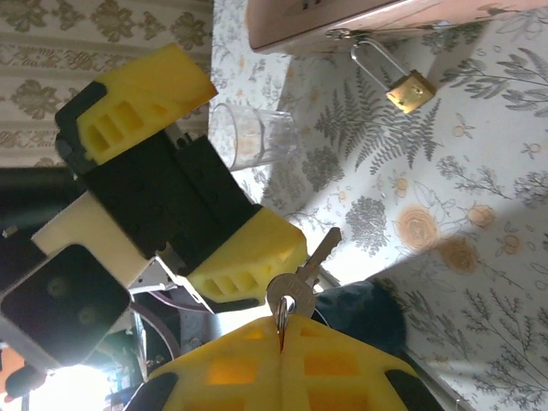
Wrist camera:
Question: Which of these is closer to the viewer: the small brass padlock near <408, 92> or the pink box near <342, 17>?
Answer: Of the two, the small brass padlock near <408, 92> and the pink box near <342, 17>, the one nearest the camera is the pink box.

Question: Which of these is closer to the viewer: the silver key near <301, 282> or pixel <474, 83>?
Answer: Of the two, the silver key near <301, 282> and pixel <474, 83>, the one nearest the camera is the silver key near <301, 282>.

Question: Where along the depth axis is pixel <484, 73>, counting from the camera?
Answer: The estimated depth of pixel <484, 73> from the camera is 23.1 cm.

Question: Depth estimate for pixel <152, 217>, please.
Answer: The range from the camera to pixel <152, 217> is 17.1 cm.

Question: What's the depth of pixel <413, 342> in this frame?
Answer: The camera sees pixel <413, 342> at a depth of 31.5 cm.

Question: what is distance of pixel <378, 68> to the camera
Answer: Looking through the camera, pixel <378, 68> is about 30.6 cm away.

